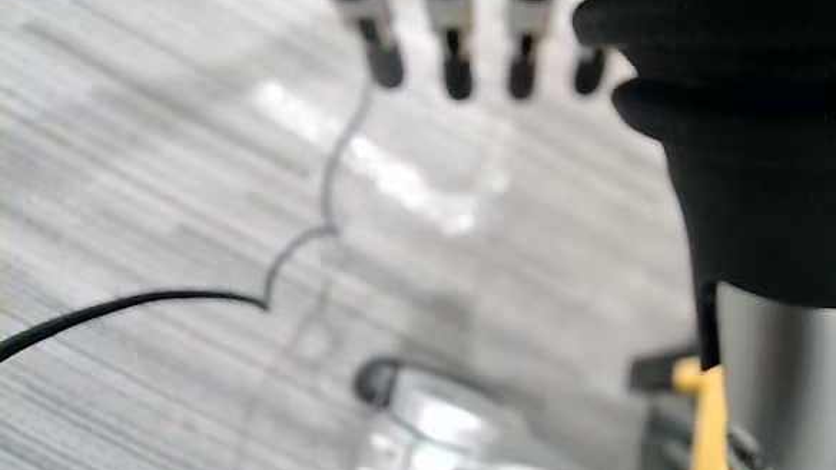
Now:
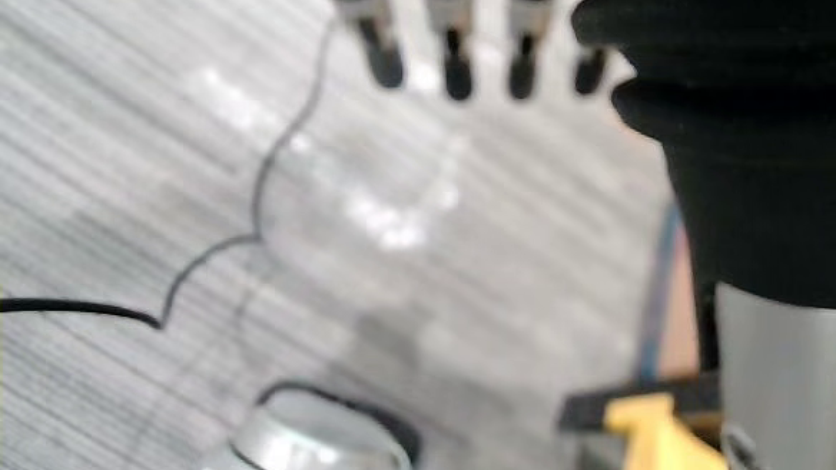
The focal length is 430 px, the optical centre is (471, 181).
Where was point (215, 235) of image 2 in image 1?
[295, 232]
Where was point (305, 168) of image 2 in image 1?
[366, 166]
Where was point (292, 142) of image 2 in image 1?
[351, 143]
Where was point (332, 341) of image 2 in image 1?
[412, 320]
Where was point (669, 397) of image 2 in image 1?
hidden
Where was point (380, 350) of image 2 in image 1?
[453, 327]
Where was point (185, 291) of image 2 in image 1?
[278, 285]
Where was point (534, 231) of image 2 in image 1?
[586, 206]
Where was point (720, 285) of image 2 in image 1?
on the gripper
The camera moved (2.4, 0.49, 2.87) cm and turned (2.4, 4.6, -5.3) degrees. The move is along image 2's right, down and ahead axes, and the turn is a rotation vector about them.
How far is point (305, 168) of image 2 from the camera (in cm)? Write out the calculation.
Match in image 1: (366, 166)
Lens distortion: small
Corrected for the turn = (366, 166) rotated by (-2.4, -4.6, 5.3) degrees = (330, 172)
Shift in x = 330 - 305 = 25 px
Pixels from centre = 330 - 471 = -141 px
Depth = (focal length * move right - pixels from centre * move ahead) / shift = (430 * 2.4 - (-141) * 2.87) / 25 = (1032 - (-404.67)) / 25 = 1436.67 / 25 = 57.5 cm
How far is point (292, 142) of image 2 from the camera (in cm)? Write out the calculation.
Match in image 1: (351, 143)
Lens distortion: small
Corrected for the turn = (351, 143) rotated by (-2.4, -4.6, 5.3) degrees = (317, 148)
Shift in x = 317 - 292 = 25 px
Pixels from centre = 317 - 471 = -154 px
Depth = (focal length * move right - pixels from centre * move ahead) / shift = (430 * 2.4 - (-154) * 2.87) / 25 = (1032 - (-441.98)) / 25 = 1473.98 / 25 = 59.0 cm
